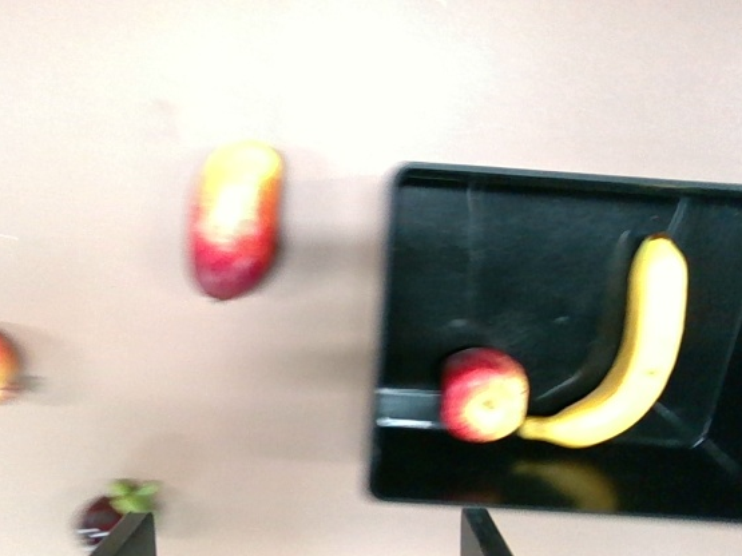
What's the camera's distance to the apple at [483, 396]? about 40.0 cm
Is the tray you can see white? No, it's black.
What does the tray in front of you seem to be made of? It seems to be made of plastic.
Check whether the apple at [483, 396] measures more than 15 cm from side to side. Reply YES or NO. NO
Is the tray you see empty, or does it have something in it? It isn't empty; there is fruit in it.
